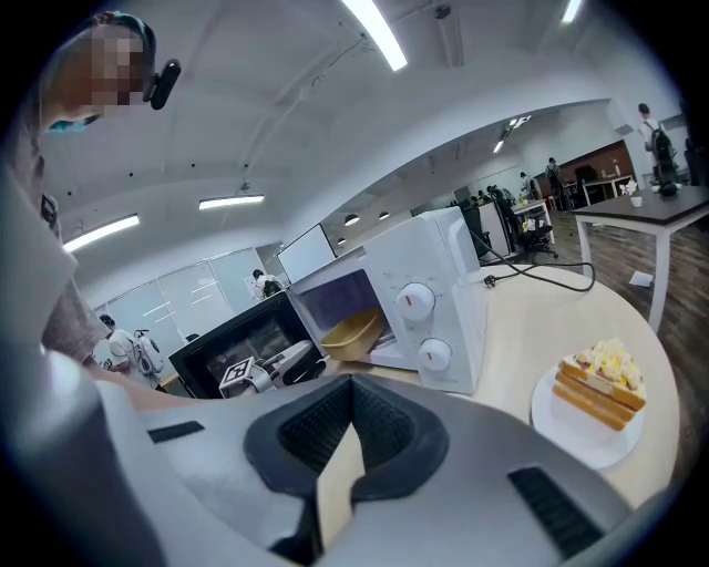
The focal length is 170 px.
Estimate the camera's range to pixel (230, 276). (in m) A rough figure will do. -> 3.1
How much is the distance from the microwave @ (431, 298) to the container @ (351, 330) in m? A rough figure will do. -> 0.3
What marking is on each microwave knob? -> a red-orange line
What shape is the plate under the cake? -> round
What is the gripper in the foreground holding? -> a flat, pale beige piece
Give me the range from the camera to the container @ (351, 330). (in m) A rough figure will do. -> 0.4
